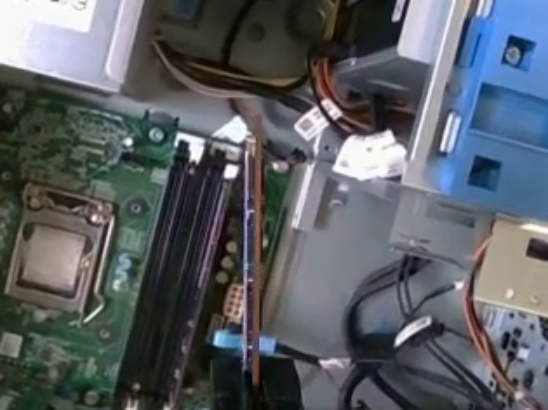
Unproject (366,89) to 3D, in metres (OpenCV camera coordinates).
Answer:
(0.049, -0.062, 0.374)

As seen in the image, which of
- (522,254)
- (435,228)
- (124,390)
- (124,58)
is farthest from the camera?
(124,390)

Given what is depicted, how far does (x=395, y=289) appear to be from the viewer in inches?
16.86

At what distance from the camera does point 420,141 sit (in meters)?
0.248

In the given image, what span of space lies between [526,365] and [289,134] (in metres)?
0.185

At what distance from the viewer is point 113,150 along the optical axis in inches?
14.95

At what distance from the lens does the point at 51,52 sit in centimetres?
23.3

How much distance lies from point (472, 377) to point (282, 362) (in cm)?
25.7

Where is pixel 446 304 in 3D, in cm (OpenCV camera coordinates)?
(10.4, 6.1, 43.8)

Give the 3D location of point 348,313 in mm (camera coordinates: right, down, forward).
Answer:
(43, 64, 421)

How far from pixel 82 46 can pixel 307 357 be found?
0.238 m

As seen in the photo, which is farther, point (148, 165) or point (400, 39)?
point (148, 165)

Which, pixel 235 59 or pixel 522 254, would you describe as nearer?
pixel 522 254

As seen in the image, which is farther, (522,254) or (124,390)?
(124,390)

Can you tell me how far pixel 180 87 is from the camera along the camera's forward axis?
15.36 inches

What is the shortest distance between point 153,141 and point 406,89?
0.140 metres

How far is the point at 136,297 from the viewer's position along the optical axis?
393mm

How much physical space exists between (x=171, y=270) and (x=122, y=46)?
6.91 inches

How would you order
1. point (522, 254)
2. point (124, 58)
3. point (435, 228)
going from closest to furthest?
point (124, 58)
point (522, 254)
point (435, 228)

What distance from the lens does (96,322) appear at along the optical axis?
1.282 ft

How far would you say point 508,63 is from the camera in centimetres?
25.1

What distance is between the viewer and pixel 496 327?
437 mm

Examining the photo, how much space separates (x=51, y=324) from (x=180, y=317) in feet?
0.245
